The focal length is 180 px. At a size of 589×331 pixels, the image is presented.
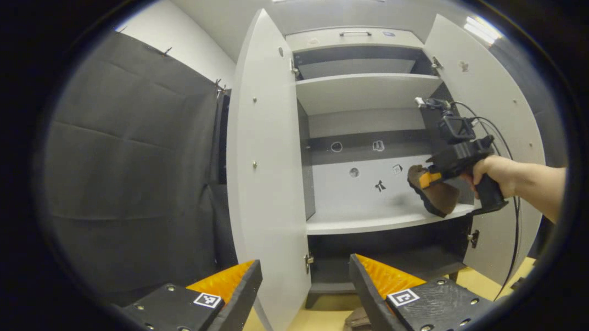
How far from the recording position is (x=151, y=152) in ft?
2.130

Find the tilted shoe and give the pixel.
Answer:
(436, 194)

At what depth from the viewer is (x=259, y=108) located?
0.239 metres

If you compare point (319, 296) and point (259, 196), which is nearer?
point (259, 196)

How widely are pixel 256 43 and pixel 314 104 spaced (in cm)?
40.2

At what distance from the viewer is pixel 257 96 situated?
0.775 feet

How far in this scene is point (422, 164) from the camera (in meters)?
0.517

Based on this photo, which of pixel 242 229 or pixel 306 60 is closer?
pixel 242 229

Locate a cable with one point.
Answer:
(516,246)

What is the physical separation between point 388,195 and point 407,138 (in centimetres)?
25.2

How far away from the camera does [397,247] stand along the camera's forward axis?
0.497 meters

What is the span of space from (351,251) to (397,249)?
182 mm

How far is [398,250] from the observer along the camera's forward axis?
1.610ft

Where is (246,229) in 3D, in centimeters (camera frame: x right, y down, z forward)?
(-5.2, 7.6, 17.1)

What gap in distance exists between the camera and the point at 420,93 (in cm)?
43.3

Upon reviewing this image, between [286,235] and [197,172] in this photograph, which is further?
[197,172]

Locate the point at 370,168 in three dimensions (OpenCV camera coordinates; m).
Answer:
(0.272, 0.009, 0.584)

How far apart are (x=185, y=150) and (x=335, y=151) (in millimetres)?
809

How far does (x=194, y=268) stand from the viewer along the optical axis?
2.283ft
